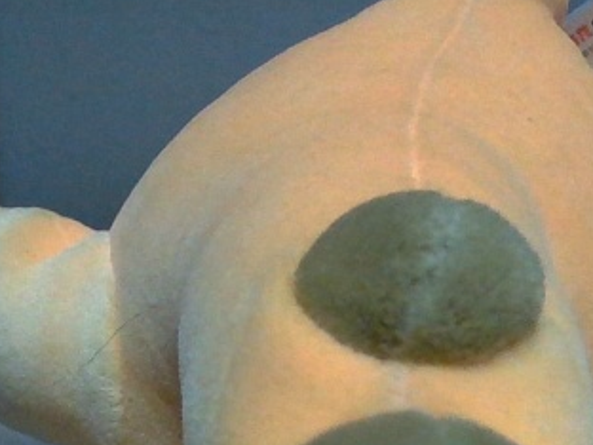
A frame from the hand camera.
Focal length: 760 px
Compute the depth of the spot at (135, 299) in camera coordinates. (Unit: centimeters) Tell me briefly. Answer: The spot at (135, 299) is at a depth of 12.4cm.
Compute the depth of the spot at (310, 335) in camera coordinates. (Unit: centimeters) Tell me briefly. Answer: The spot at (310, 335) is at a depth of 6.6cm.
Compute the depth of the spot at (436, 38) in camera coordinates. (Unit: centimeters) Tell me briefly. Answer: The spot at (436, 38) is at a depth of 13.2cm.
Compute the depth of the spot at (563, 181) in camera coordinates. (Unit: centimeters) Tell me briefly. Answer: The spot at (563, 181) is at a depth of 11.4cm.
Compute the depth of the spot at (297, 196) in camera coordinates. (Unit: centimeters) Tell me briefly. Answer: The spot at (297, 196) is at a depth of 8.4cm.
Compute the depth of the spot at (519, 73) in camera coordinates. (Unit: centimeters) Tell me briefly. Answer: The spot at (519, 73) is at a depth of 13.0cm.
